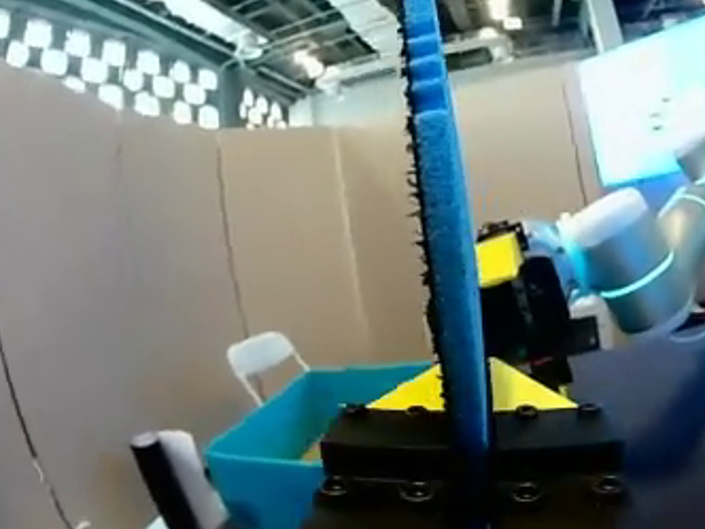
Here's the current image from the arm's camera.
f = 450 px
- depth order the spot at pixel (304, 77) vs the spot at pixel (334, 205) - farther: spot at pixel (304, 77)
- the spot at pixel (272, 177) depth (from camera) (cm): 272
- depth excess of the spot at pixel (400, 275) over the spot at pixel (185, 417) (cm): 80
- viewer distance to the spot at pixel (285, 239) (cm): 277
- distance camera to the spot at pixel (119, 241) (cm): 182
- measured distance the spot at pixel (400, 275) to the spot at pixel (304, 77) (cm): 611
